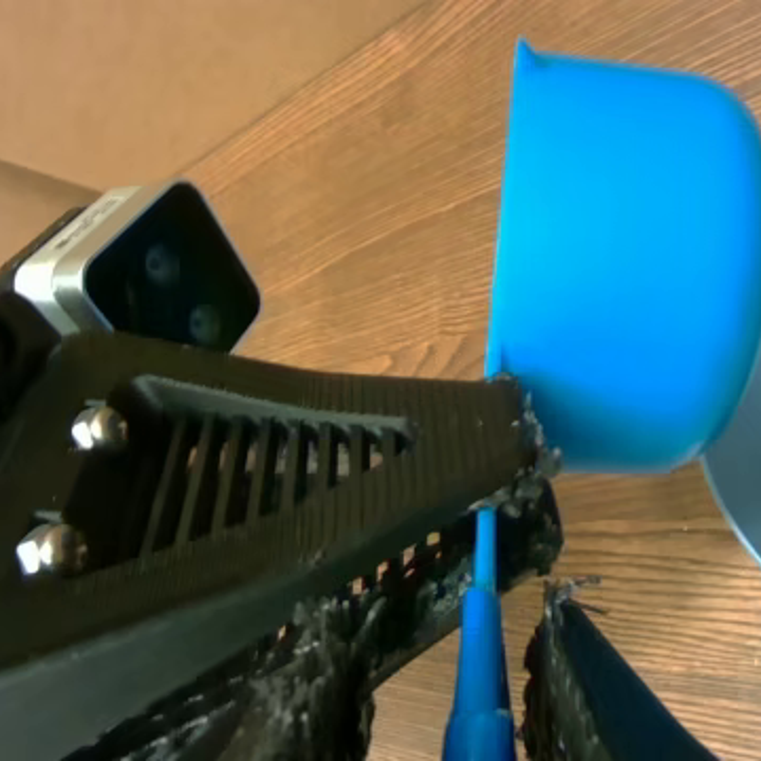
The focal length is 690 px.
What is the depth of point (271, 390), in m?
0.106
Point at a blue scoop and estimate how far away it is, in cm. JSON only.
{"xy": [639, 203], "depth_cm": 10.5}
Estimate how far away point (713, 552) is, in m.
0.324
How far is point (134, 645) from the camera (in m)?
0.078
